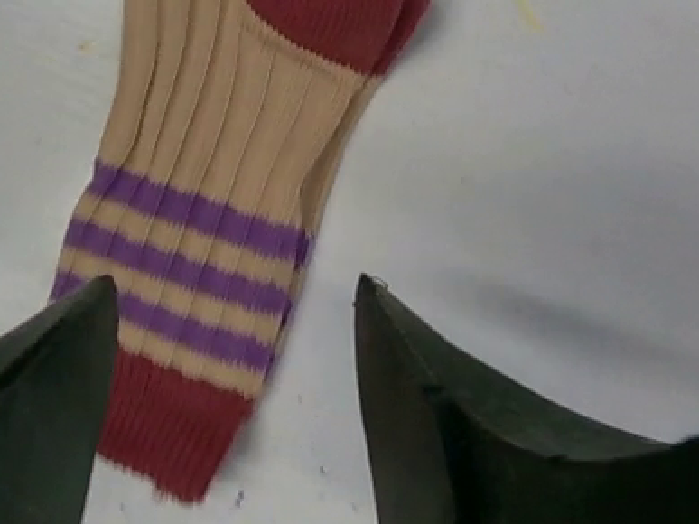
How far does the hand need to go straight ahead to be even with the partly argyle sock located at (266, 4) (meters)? 0.101 m
